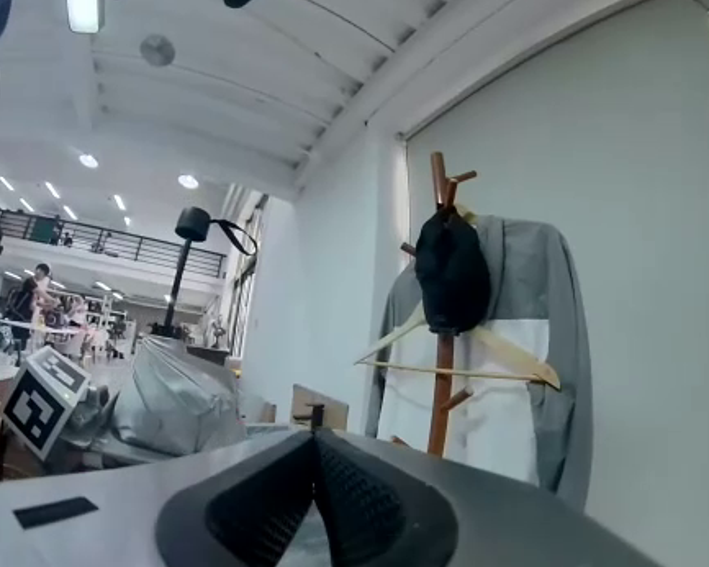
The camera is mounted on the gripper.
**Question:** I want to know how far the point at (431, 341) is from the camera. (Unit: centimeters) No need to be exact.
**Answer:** about 56 cm

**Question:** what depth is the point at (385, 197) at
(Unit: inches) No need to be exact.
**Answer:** about 52 in

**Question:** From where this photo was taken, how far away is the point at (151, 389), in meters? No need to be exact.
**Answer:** about 0.18 m

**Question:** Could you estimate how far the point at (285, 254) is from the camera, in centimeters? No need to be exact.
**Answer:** about 228 cm

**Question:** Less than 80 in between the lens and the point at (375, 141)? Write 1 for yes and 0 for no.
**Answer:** 1

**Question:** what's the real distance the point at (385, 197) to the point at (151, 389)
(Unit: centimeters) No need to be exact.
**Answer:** about 132 cm

